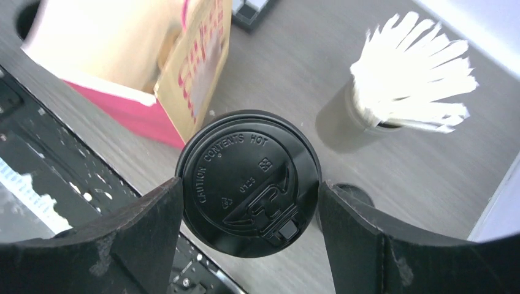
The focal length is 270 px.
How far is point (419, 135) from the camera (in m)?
0.530
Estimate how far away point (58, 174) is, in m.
0.450
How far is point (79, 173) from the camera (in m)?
0.454
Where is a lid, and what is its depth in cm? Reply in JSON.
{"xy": [248, 171], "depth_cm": 14.8}
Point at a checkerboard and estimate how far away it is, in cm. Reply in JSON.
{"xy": [251, 15], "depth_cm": 52.6}
